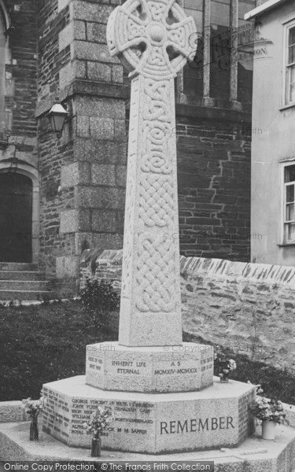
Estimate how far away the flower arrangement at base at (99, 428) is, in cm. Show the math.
Endpoints: (109, 409), (91, 456)
Physical size ~ 38.3 cm
Size in pixels = sqrt((109 - 91)**2 + (456 - 409)**2) = 50 px
Focal length ~ 720 px
Distance from the camera = focal length * physical size / size in pixels = 720 * 38.3 / 50 = 551.5 cm
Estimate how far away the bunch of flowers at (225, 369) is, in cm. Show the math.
Endpoints: (222, 353), (222, 381)
Physical size ~ 26.8 cm
Size in pixels = 381 - 353 = 28 px
Distance from the camera = focal length * physical size / size in pixels = 720 * 26.8 / 28 = 689.1 cm
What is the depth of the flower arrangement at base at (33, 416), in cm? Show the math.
Endpoints: (29, 397), (38, 440)
Physical size ~ 36.5 cm
Size in pixels = sqrt((38 - 29)**2 + (440 - 397)**2) = 44 px
Distance from the camera = focal length * physical size / size in pixels = 720 * 36.5 / 44 = 597.3 cm
